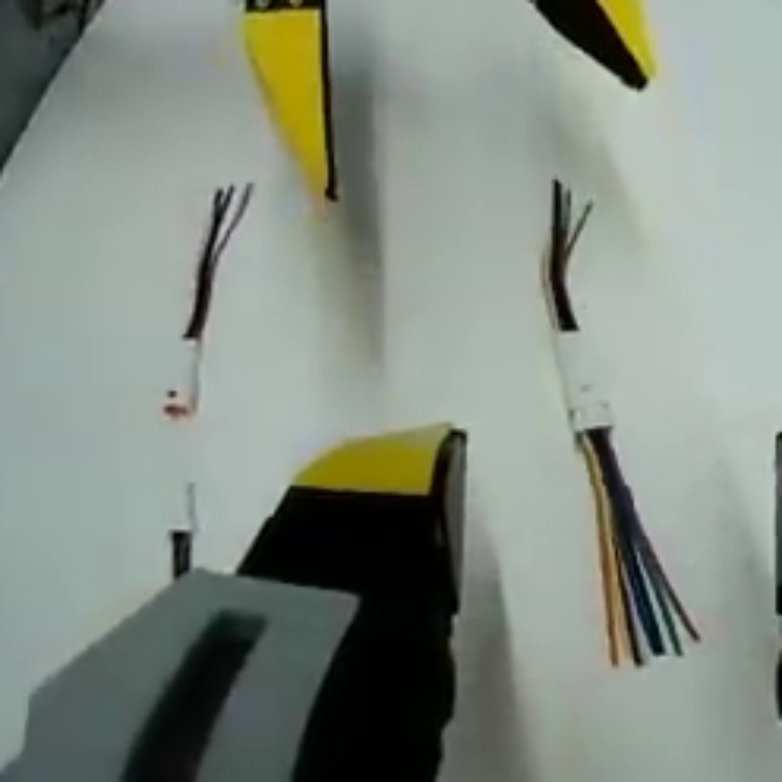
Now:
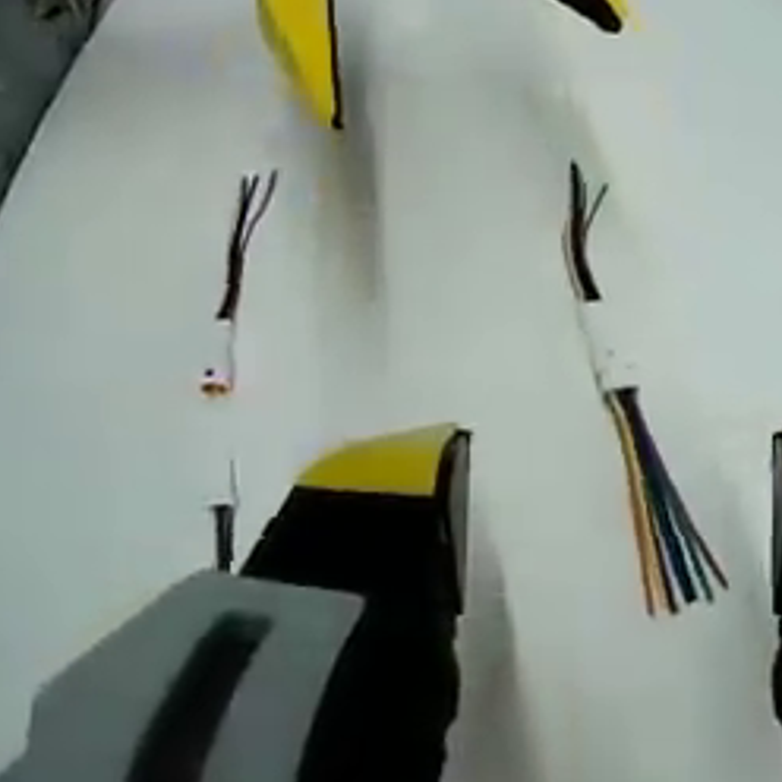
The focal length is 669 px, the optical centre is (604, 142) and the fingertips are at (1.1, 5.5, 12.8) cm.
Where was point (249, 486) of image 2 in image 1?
[207, 512]
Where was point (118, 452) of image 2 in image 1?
[82, 468]
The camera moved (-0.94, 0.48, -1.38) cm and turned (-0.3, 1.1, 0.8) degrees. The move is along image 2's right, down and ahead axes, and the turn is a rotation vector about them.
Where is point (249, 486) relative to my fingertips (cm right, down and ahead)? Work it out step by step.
In image 1: (207, 512)
Lens distortion: too large to triangulate
Depth by eye: about 15.4 cm
Right of the camera: about -10.2 cm
Down from the camera: about 9.9 cm
From the fingertips = (right, down, depth) - fingertips = (-10.2, 9.9, 15.4) - (1.1, 5.5, 12.8) = (-11.3, 4.4, 2.6) cm
If I closed now, would that point be between the fingertips? no
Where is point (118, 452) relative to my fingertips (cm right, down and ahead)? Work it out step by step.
In image 1: (82, 468)
Lens distortion: too large to triangulate
Depth by eye: about 15.2 cm
Right of the camera: about -15.3 cm
Down from the camera: about 9.8 cm
From the fingertips = (right, down, depth) - fingertips = (-15.3, 9.8, 15.2) - (1.1, 5.5, 12.8) = (-16.4, 4.3, 2.4) cm
If I closed now, would that point be between the fingertips? no
